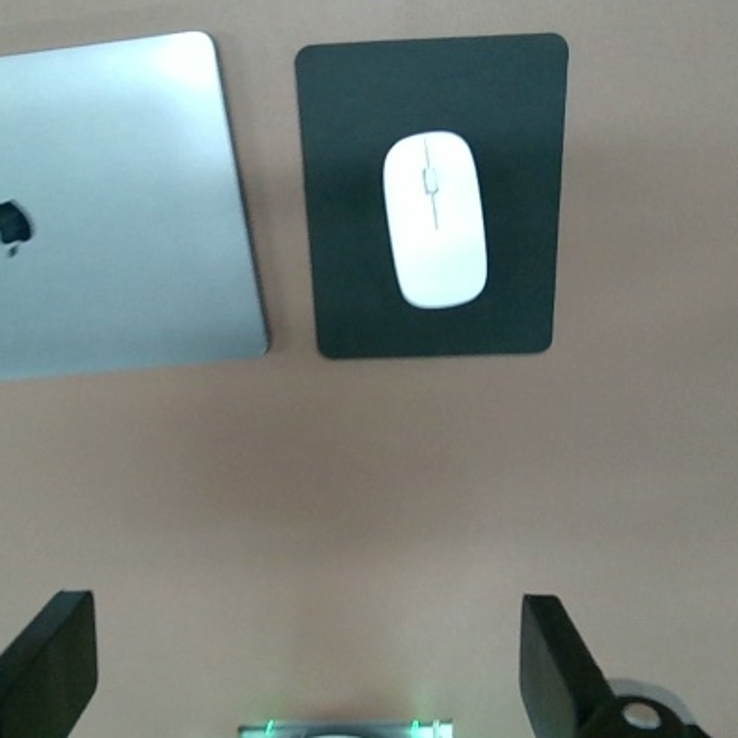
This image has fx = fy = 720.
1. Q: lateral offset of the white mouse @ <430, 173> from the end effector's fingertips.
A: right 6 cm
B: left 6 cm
A
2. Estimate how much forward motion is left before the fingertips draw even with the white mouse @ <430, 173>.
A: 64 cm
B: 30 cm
B
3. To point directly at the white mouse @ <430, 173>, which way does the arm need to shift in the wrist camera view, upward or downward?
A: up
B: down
A
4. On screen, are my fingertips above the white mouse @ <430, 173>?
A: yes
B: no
B
